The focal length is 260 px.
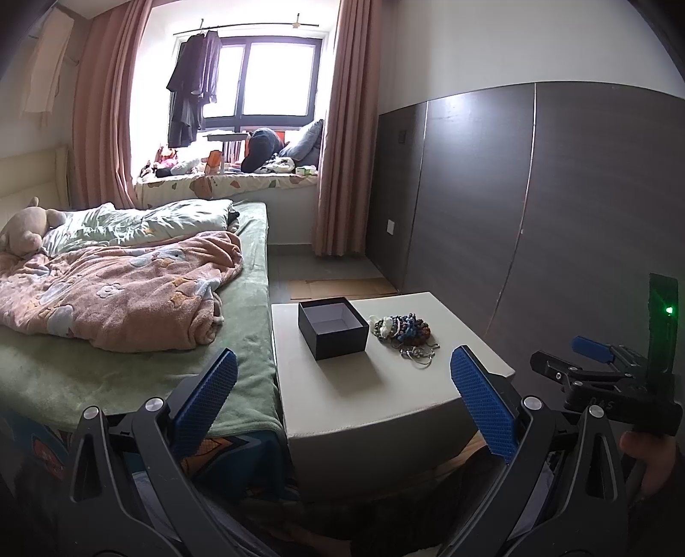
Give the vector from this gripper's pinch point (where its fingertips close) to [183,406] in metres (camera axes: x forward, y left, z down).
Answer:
(-0.059, 0.056, 0.012)

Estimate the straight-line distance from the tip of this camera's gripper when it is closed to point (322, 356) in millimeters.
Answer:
358

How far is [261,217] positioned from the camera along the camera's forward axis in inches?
57.20

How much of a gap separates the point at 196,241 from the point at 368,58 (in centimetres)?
185.2

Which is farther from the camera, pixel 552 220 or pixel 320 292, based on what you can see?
pixel 320 292

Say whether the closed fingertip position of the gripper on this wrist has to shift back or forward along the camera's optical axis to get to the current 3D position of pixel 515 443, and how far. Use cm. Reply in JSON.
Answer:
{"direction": "back", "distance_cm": 7.1}

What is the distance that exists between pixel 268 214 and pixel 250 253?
3.728 ft

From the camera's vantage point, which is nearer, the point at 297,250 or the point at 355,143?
the point at 355,143

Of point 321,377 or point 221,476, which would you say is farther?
point 321,377

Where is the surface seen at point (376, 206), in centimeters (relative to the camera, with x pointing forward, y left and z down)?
(200.2, -26.1, -53.3)

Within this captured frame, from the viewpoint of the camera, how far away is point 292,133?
8.528ft

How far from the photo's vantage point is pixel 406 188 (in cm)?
154.8

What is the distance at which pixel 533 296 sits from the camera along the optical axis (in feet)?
2.337

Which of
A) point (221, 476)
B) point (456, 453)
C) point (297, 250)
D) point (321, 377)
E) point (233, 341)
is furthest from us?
point (297, 250)

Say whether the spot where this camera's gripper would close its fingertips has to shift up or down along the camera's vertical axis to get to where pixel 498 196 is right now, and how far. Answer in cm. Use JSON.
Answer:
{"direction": "up", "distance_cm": 33.6}

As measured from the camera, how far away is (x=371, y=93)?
1.642 m

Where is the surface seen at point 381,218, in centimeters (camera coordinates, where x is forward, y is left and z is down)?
(191.5, -28.6, -41.8)

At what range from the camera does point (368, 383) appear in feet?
1.384

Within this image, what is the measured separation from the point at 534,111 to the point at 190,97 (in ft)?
7.954

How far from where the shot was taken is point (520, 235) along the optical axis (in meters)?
0.765

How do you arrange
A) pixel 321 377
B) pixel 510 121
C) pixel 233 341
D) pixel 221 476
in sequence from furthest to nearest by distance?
pixel 510 121 > pixel 233 341 > pixel 321 377 > pixel 221 476

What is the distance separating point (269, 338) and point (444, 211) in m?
1.036

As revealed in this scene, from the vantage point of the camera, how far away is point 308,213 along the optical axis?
2049 millimetres

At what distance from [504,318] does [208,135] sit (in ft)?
7.315

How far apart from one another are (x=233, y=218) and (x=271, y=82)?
220.8cm

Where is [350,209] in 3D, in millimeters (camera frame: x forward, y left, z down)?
(2014, -60, -509)

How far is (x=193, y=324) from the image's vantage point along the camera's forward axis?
450 millimetres
